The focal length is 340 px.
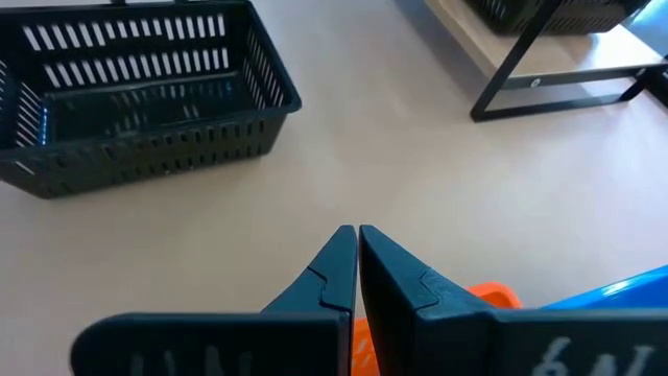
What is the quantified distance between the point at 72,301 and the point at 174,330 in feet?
0.570

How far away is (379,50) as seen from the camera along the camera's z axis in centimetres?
32.3

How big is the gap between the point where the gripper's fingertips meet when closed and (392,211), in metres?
0.113

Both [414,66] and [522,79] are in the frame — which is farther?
[414,66]

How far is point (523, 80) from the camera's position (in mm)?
255

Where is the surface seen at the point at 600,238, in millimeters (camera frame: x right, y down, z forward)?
(182, 34, 230)

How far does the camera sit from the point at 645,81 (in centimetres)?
32.4

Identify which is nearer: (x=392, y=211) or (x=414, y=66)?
(x=392, y=211)

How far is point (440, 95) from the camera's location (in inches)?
11.70

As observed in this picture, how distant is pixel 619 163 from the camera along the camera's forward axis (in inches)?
11.02

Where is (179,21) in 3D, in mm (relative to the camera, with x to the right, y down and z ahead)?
(-104, -112, 226)

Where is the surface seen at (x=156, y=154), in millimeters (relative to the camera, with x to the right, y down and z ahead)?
(-99, -20, 188)

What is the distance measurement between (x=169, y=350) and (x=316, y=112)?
0.240 metres

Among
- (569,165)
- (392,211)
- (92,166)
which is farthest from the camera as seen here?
(569,165)

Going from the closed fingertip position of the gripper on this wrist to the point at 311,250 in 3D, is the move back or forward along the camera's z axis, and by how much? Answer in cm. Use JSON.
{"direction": "forward", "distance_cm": 8.6}

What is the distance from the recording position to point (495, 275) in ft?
0.665

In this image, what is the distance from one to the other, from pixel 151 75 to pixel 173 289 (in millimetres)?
160

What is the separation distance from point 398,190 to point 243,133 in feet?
0.348

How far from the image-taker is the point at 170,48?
9.29 inches

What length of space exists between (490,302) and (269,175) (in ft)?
0.478

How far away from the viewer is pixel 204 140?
192mm

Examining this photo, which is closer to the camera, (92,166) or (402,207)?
(92,166)

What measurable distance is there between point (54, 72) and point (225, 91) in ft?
0.352

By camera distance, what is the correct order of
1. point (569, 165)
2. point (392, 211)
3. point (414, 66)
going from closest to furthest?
point (392, 211)
point (569, 165)
point (414, 66)

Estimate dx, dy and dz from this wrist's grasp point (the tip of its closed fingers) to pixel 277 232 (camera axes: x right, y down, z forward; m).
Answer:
(-0.044, 0.007, 0.089)

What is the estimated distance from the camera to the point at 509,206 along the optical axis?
235mm

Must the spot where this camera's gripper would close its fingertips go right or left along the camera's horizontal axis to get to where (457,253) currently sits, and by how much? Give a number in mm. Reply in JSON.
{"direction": "right", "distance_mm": 65}
